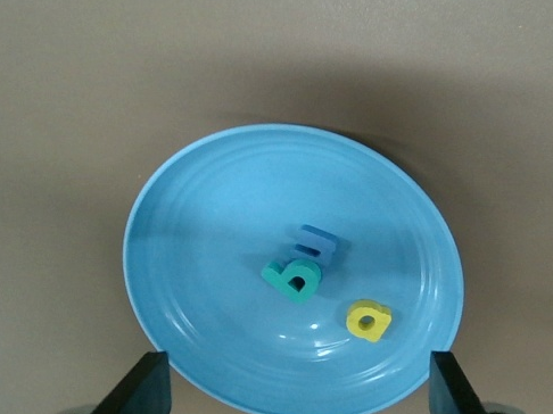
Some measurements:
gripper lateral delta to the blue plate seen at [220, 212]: 5.5 centimeters to the left
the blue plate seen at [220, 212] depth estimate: 26.2 centimeters
